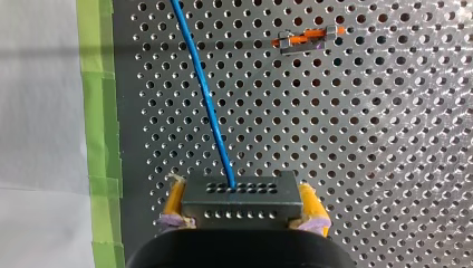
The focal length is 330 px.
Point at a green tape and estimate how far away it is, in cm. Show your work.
Pixel: (100, 112)
Edge pixels: (86, 134), (119, 132)
Size in the image = sqrt((119 - 86)^2 + (134 - 132)^2) = 33 px
True size: about 4.0 cm
Distance from the camera = focal length * true size / size in the image = 330 * 4.0 / 33 = 40.0 cm
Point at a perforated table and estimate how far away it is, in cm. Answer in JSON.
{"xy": [363, 168], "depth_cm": 36.6}
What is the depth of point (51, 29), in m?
0.376
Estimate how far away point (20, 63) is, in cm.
39.8
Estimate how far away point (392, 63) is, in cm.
33.2
